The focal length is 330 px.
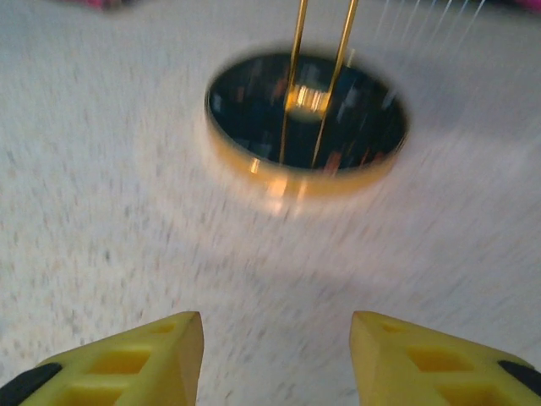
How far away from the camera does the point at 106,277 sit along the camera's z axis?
0.604ft

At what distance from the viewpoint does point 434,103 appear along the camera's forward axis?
294 millimetres

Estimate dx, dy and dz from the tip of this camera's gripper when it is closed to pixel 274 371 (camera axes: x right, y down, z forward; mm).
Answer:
(0, 47, 70)

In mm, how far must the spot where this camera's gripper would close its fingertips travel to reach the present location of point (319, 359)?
89

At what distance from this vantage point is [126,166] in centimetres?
23.0

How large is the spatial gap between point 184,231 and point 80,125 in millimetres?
128

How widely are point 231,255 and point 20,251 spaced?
4.77 inches

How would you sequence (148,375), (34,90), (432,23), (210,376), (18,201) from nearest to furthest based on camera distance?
(148,375), (210,376), (18,201), (34,90), (432,23)

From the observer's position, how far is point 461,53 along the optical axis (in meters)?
0.348

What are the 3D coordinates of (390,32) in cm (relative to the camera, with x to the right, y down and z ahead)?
(13.0, -19.1, 36.1)

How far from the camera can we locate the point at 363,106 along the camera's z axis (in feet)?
0.830

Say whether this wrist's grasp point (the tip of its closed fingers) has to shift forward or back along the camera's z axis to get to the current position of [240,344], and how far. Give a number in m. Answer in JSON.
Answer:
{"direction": "forward", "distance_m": 0.076}

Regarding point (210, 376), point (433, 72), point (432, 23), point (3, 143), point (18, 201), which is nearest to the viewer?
point (210, 376)

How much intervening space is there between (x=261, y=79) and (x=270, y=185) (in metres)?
0.100

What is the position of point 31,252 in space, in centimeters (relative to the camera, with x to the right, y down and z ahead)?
(-13.9, 2.7, 18.9)

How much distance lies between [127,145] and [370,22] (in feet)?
0.994

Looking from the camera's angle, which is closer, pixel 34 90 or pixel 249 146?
pixel 249 146

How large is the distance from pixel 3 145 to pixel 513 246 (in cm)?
35.7

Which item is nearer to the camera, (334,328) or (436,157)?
(334,328)

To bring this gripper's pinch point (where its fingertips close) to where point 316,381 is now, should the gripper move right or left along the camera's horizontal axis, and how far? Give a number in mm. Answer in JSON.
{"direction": "right", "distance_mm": 21}

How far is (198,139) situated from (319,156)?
94 mm

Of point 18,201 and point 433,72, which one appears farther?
point 433,72

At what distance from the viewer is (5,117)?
0.817ft

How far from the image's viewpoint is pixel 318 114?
0.800 feet

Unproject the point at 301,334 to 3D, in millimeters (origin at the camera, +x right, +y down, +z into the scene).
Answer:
(16, 68, 174)

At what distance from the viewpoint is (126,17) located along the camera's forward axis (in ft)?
1.120

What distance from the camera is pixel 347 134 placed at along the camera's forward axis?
23.3 centimetres
